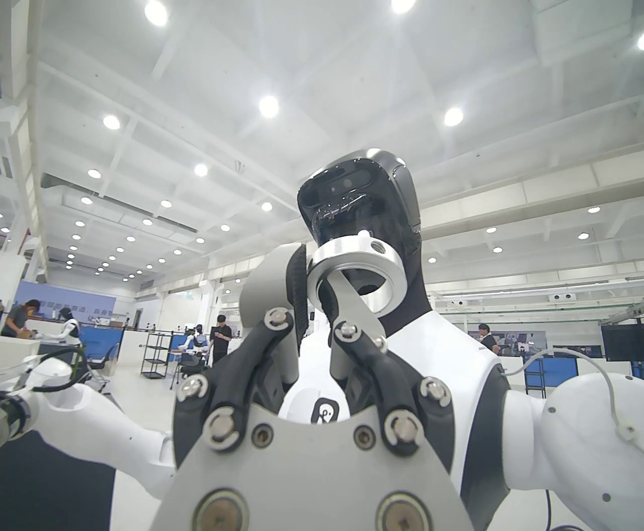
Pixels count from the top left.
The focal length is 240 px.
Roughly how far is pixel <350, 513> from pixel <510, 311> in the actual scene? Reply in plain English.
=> Between pixel <350, 513> and pixel <510, 311>, the distance is 8.6 m.
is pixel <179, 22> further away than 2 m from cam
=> yes
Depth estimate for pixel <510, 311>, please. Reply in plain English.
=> From the lens, pixel <510, 311> is about 6.5 m away.
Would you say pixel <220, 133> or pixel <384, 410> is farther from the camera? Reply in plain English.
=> Of pixel <220, 133> and pixel <384, 410>, the more remote from the camera is pixel <220, 133>.
